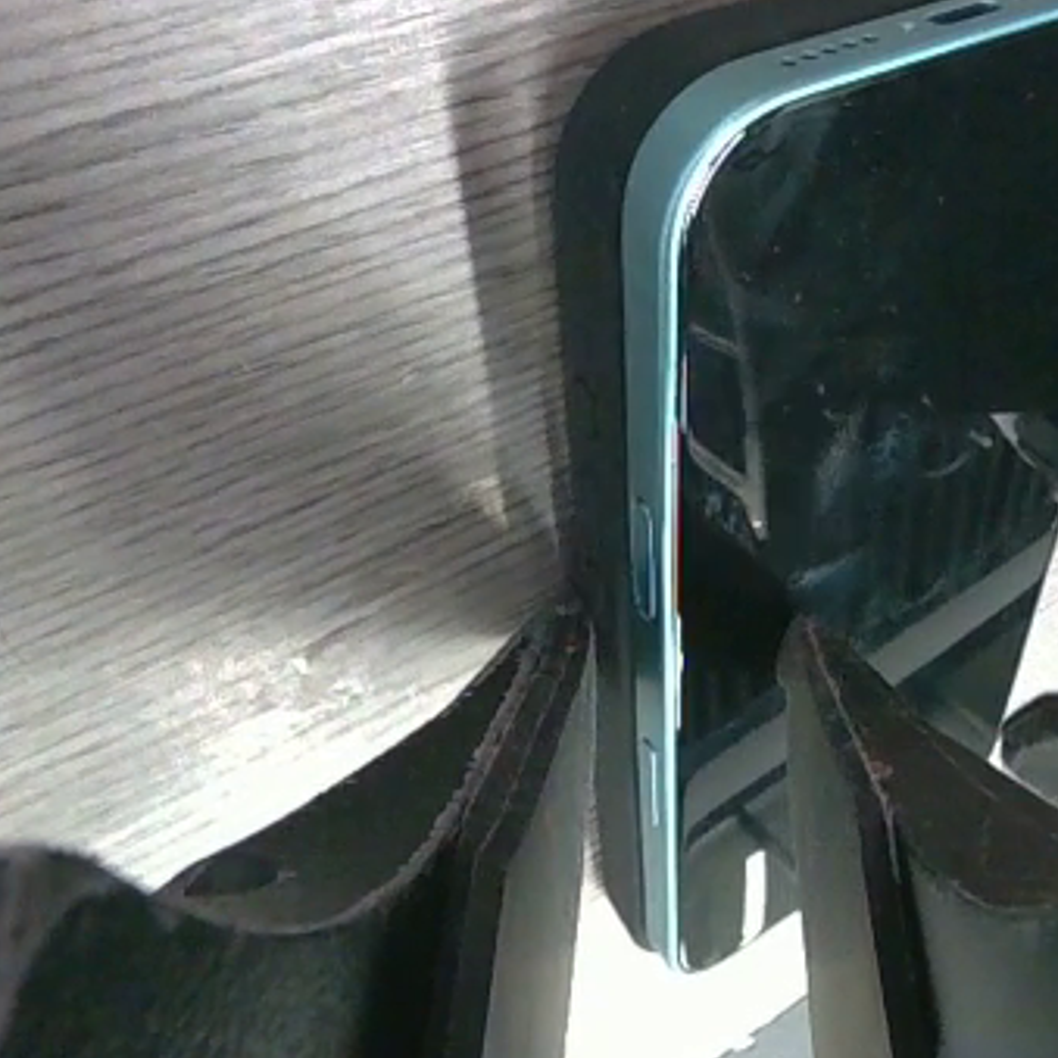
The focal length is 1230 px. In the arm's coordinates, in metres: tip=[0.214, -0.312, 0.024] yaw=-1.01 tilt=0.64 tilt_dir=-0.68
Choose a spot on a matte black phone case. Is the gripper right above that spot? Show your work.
Matte black phone case: pixel (656, 63)
Where the gripper would land: (684, 640)
Gap right in the picture ≈ 0.000 m
Gap up in the picture ≈ 0.070 m
Picture right, in the arm's axes = (cos(yaw), sin(yaw)) = (cos(-1.01), sin(-1.01)) = (0.532, -0.847)
Picture up, in the arm's axes = (-sin(yaw), cos(yaw)) = (0.847, 0.532)
Move = gap right × picture right + gap up × picture up = 0.000 × (0.532, -0.847) + 0.070 × (0.847, 0.532) = (0.059, 0.037) m
Goal = tip + move = (0.214, -0.312) + (0.059, 0.037) = (0.273, -0.275) m
Distance to move = √(0.059² + 0.037²) = 0.070 m
Lined up (within 0.02 m)? 0.070 ≥ 0.02, so no
